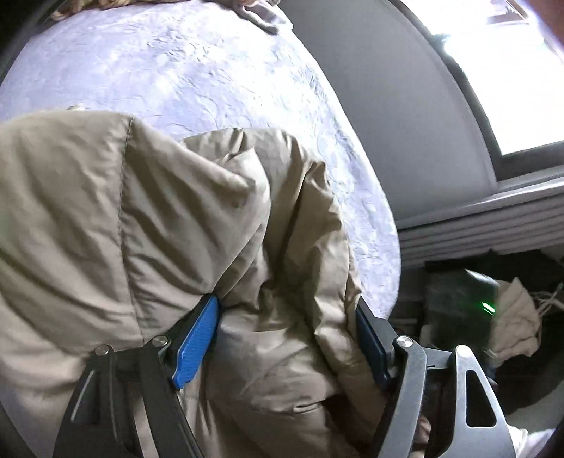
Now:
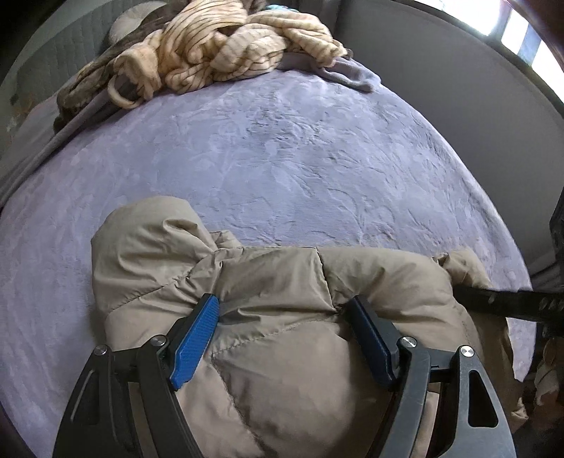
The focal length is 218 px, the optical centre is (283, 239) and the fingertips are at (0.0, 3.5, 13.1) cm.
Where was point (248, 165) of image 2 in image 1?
[137, 71]
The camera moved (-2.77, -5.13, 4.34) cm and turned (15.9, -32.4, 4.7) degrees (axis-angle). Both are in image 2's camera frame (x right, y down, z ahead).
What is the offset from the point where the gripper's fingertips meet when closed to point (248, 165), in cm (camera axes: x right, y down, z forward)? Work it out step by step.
Match in image 1: (137, 71)
Lens distortion: too large to triangulate
Estimated depth ≈ 25.6 cm
Right of the camera ≈ -4.3 cm
Down from the camera ≈ -9.2 cm
From the fingertips = (right, down, depth) - fingertips = (-4.3, -9.2, 25.6) - (0.0, 3.5, 13.1) = (-4.3, -12.7, 12.5) cm
Between the fingers? no
